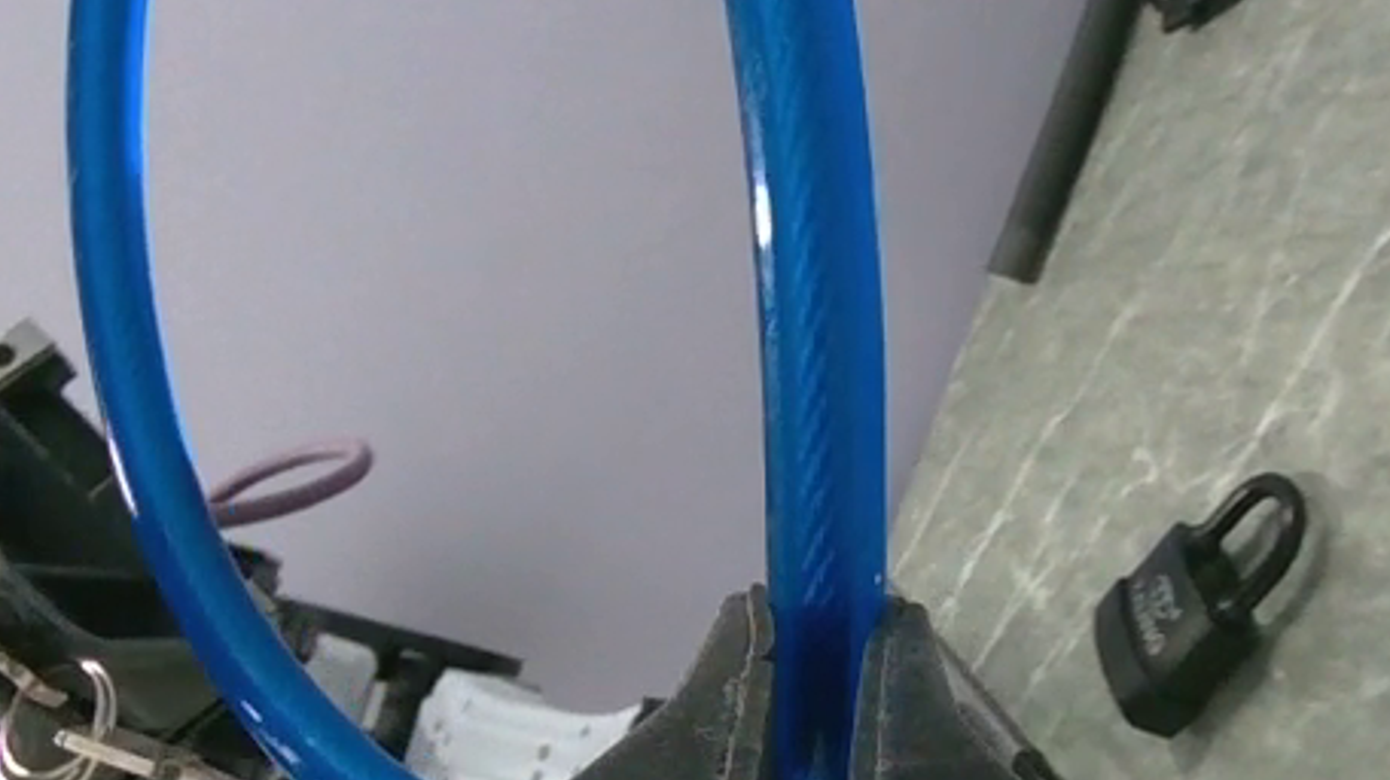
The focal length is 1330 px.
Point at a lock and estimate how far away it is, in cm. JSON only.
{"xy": [1181, 604], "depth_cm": 41.9}
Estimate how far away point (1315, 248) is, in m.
0.456
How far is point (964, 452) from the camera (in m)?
0.699
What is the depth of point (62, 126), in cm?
65.1
